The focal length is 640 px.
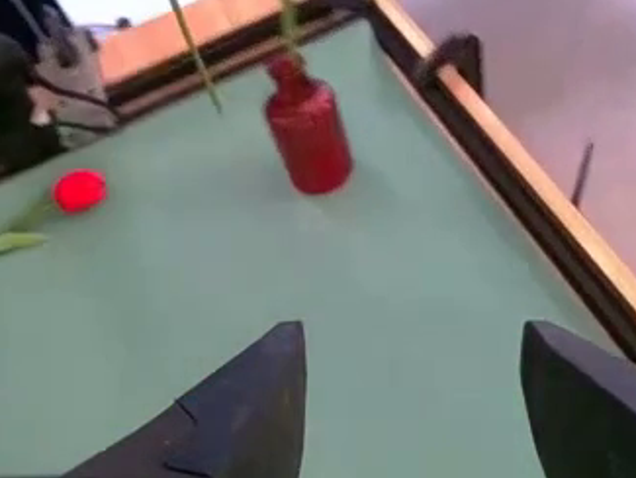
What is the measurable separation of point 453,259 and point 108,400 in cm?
28.9

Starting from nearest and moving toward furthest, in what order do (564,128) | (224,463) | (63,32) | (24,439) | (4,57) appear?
(224,463), (24,439), (4,57), (63,32), (564,128)

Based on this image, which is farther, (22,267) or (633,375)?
(22,267)

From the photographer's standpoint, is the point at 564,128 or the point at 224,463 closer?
the point at 224,463

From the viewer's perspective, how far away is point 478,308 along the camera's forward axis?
1.552 feet

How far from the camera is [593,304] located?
0.448 metres

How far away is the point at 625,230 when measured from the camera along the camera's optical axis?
1.432 metres

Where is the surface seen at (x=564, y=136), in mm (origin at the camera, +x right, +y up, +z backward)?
(649, 270, -1622)

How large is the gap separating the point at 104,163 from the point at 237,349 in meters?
0.262

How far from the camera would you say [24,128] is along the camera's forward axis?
2.032ft

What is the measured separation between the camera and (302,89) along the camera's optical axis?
49.2cm

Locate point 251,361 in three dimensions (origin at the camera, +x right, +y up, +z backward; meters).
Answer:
(-0.009, -0.016, -0.087)

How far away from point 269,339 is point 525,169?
46.7 centimetres

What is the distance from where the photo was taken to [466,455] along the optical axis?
41.7 cm

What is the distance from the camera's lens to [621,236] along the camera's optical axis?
56.10 inches

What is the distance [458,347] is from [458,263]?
72 millimetres

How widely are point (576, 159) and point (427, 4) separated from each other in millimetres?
788

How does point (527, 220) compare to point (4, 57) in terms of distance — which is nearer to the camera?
point (527, 220)

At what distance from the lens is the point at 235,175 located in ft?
1.973

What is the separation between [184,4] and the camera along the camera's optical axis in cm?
77.5

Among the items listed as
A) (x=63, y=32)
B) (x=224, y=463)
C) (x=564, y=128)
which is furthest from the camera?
(x=564, y=128)

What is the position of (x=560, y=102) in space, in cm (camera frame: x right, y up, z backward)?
(66.6, 37.2, -168.9)

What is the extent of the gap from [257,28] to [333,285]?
329 mm
